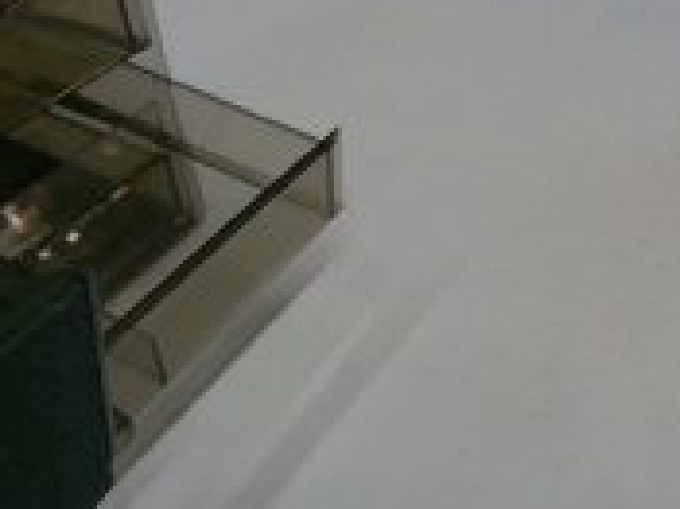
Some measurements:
> how far between the surface at (102, 110) and the spot at (204, 200)
Use a full sentence.
The straight-line distance between the surface at (102, 110) and the spot at (204, 200) is 6.4 cm.
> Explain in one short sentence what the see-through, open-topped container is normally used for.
It is normally used for storing and organizing small items.
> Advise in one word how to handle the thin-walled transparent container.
Gently
> Tell me which of the surface at (231, 472) and the spot at (204, 200) sits nearer to the lens. Use a full sentence.
Comparing the surface at (231, 472) and the spot at (204, 200), the smaller distance from the camera belongs to the surface at (231, 472).
> Estimate how far from the lens the surface at (320, 56) is. Tell me briefly.
The scene depth at the surface at (320, 56) is 39.2 cm.
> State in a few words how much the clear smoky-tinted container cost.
Can't tell from the photo.
